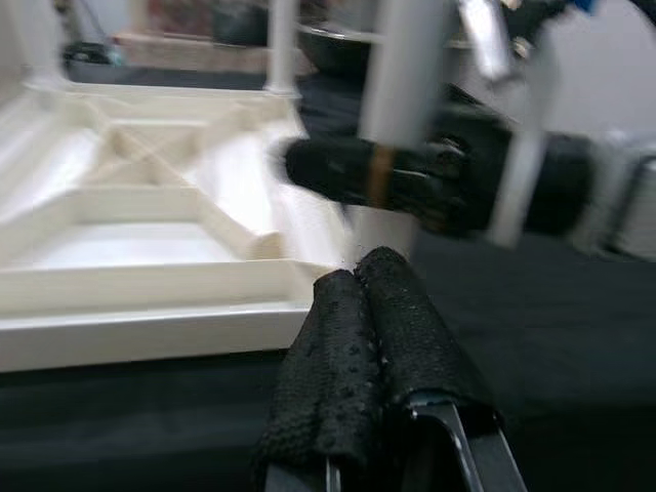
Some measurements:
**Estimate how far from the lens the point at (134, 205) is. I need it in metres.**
The camera is 0.292 m from the point at (134, 205).

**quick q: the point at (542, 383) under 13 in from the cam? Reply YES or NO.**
YES.

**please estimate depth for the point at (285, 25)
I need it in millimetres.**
505 mm from the camera.

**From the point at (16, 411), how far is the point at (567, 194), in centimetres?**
Just about 25.4 cm.

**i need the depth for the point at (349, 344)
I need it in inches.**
Roughly 2.5 in from the viewpoint.

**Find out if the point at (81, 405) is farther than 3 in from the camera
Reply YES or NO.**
YES.

